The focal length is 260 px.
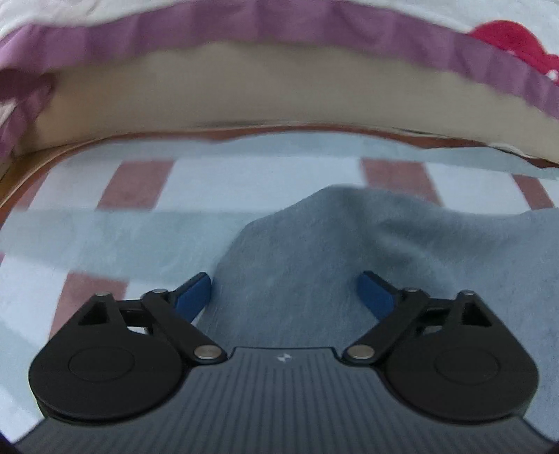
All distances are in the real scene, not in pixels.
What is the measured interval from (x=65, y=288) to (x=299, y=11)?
0.270 metres

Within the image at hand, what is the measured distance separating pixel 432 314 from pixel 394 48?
22.1 cm

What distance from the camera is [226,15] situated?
16.3cm

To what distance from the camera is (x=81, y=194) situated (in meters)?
0.176

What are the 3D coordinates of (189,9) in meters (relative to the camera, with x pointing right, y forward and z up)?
(-0.079, 0.155, 0.180)

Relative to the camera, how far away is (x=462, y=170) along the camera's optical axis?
0.210 m

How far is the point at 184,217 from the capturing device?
0.540 ft

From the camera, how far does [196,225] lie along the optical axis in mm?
161

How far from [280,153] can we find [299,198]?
0.051 meters

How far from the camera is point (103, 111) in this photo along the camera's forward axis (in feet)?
0.747

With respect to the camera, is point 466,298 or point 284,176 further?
point 284,176

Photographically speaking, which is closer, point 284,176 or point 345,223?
point 345,223

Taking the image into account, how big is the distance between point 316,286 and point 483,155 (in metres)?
0.257

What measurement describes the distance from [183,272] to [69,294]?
0.281 ft

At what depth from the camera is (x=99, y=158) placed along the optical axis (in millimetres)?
206

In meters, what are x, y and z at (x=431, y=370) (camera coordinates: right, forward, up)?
(0.037, 0.051, -0.037)

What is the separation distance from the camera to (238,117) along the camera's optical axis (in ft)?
0.809

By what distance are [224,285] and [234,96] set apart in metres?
0.183

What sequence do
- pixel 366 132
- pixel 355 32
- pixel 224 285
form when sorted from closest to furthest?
1. pixel 224 285
2. pixel 355 32
3. pixel 366 132

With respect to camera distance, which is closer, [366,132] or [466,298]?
[466,298]

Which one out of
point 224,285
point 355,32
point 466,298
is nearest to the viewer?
point 466,298

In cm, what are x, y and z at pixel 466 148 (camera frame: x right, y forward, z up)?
(20.5, 23.5, 8.4)

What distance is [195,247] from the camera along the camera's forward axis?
152mm
